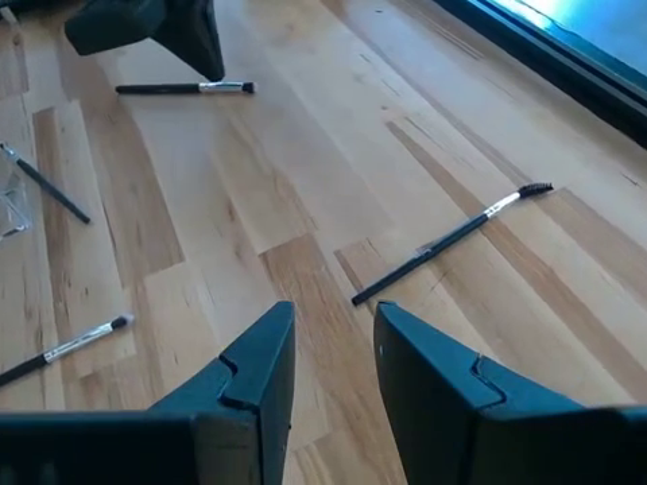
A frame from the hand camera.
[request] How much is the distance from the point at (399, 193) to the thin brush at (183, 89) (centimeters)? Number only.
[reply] 22.5
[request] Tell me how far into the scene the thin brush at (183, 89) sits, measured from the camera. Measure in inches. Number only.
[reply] 15.4
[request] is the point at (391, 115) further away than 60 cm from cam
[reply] No
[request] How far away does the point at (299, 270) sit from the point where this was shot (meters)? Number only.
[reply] 0.274
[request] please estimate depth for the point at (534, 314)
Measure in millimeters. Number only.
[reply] 249
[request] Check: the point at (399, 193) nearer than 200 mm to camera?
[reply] No
